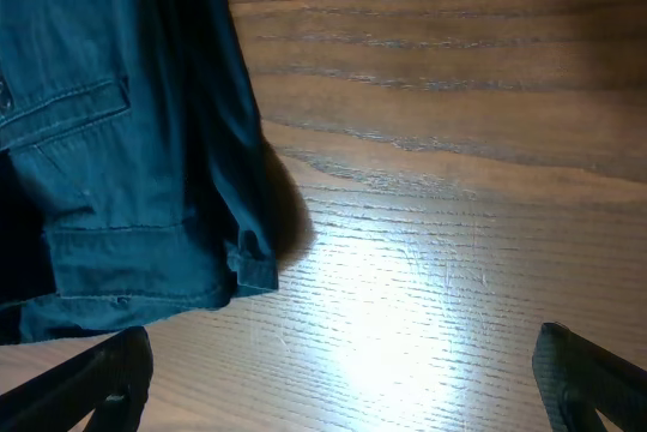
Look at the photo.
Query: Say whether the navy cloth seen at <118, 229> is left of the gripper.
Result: Yes.
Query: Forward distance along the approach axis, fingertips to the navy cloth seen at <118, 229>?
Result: 0.110 m forward.
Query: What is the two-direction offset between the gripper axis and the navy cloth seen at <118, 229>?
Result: 0.117 m left and 0.021 m down.
